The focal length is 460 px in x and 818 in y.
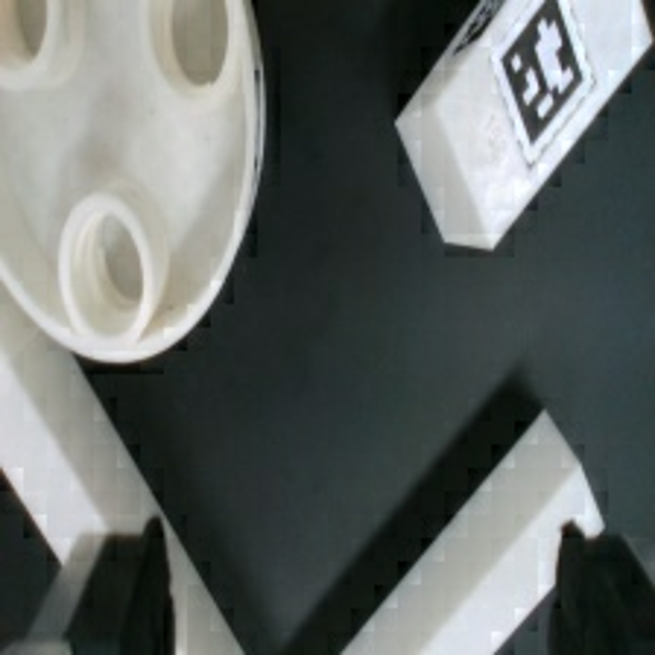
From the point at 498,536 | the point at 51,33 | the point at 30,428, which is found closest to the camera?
the point at 51,33

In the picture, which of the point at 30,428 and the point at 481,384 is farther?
the point at 481,384

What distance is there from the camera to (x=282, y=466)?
207mm

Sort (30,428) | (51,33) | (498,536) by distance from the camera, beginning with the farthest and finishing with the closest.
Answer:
(498,536), (30,428), (51,33)

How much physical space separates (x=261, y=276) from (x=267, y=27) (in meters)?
0.06

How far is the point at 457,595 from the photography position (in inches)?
7.59

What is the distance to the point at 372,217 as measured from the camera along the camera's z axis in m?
0.19

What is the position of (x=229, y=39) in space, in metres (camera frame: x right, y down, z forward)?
(-0.034, -0.053, 0.155)

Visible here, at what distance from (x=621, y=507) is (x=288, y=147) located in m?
0.18

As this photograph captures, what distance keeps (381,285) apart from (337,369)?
2.8 centimetres

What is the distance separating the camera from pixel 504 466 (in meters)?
0.21

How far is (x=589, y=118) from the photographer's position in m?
0.15

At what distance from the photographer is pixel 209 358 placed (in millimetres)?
197

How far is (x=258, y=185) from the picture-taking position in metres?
0.19

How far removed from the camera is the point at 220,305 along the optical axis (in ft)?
0.64

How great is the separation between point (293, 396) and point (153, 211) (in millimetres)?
71

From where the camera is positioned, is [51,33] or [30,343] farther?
[30,343]

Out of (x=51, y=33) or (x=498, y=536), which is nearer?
(x=51, y=33)

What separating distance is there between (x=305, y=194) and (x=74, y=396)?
105 millimetres

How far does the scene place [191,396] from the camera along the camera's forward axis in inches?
7.86

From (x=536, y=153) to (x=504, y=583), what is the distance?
0.10 meters

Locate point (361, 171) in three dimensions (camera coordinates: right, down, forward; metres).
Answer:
(0.012, -0.035, 0.187)

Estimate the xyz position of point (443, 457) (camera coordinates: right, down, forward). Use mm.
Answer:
(50, 34, 209)
